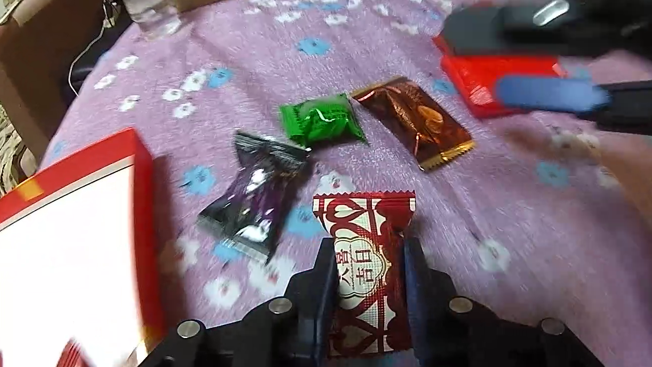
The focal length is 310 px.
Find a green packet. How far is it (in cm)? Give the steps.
Pixel: (322, 118)
Endpoints: (284, 131), (356, 117)
Size in the image = √((356 − 284)² + (131 − 117)²) = 73 px
Real size ≈ 4.1 cm
Depth = focal length × real size ÷ size in the image = 310 × 4.1 ÷ 73 = 17.4 cm
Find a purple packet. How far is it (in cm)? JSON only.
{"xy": [257, 194], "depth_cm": 14.2}
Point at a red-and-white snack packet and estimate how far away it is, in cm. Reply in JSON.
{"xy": [366, 279], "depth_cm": 10.0}
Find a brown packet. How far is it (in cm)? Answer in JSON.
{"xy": [416, 118], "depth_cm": 17.2}
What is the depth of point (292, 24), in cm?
26.1
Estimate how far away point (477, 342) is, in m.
0.06
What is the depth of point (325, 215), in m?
0.11
